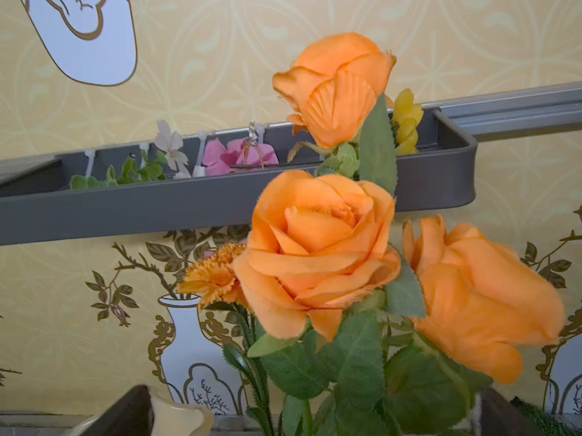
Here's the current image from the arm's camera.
* **up-down alignment to the orange fabric rose @ (317, 259), tool frame:** 0.5 inches up
* **remaining stroke from the fingertips to the orange fabric rose @ (317, 259):** 1.8 inches
